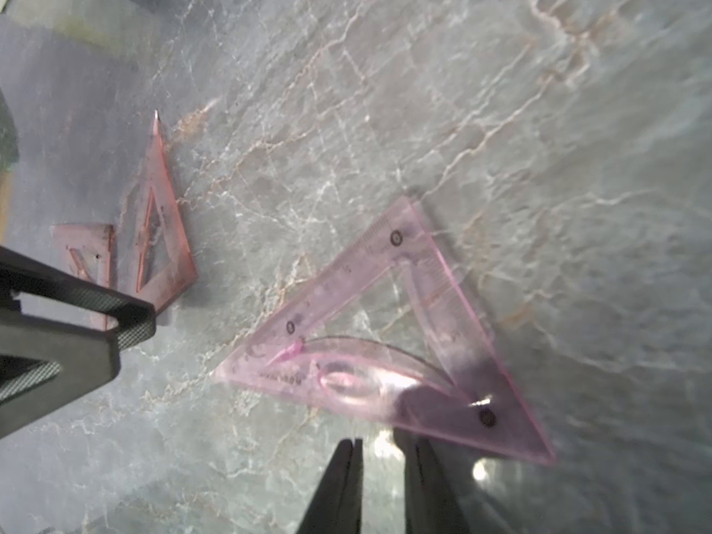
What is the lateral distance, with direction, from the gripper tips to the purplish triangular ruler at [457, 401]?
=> Roughly 2.0 cm to the right.
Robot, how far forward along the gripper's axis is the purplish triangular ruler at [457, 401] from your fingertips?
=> I'd say 0.6 cm.
